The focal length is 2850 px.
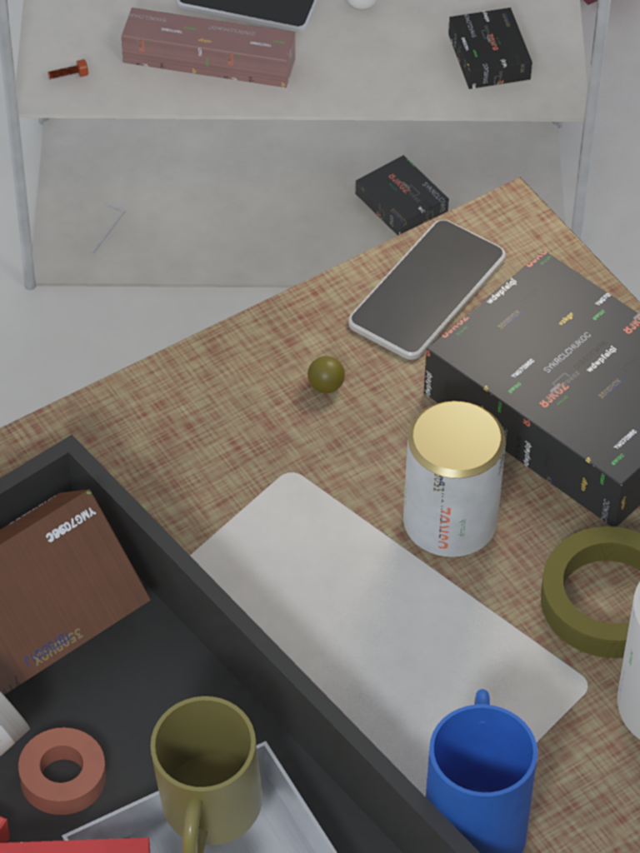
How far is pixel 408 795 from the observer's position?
6.566 feet

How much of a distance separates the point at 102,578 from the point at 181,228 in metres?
1.32

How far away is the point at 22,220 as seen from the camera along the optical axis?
3244mm

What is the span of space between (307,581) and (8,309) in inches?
47.05

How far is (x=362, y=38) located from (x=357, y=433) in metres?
1.00

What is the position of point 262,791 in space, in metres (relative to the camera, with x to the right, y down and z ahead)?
(-0.041, 0.260, 2.026)

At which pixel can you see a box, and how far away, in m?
(553,381), 2.261 m

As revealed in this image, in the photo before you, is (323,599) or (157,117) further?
(157,117)

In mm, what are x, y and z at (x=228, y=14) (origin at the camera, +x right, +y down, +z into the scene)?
(-103, -465, 3213)

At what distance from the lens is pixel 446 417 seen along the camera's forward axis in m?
2.17

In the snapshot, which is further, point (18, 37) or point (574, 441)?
point (18, 37)

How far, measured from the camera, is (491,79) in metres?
3.15

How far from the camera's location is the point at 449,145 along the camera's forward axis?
348.6 centimetres

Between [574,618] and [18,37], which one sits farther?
[18,37]

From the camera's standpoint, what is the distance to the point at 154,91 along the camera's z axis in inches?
123.84

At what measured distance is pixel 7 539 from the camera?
6.858 ft

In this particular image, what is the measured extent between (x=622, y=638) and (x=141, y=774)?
376 millimetres

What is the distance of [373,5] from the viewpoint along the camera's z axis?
3235mm

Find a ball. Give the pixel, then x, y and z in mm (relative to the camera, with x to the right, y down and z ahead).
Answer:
[326, 374], at (5, -42, 2302)
